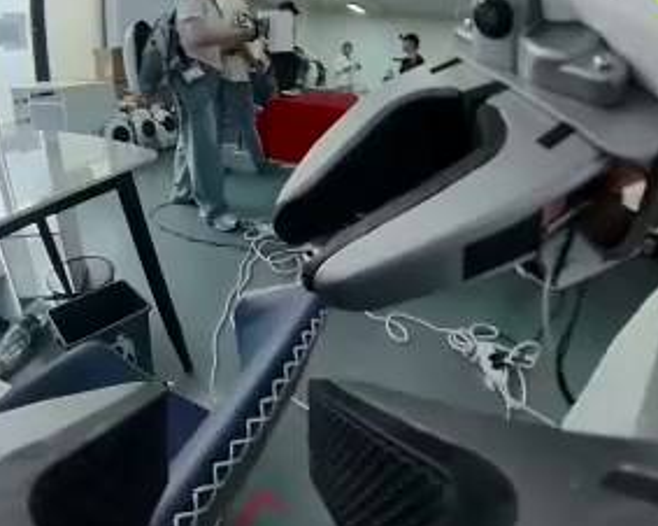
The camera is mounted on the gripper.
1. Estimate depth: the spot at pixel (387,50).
5.376 m.
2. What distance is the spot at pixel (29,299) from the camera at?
1.204 m.
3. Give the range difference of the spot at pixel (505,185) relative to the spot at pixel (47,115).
-2.230 m.
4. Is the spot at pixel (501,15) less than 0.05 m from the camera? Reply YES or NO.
NO.
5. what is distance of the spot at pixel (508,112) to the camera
0.118 m.
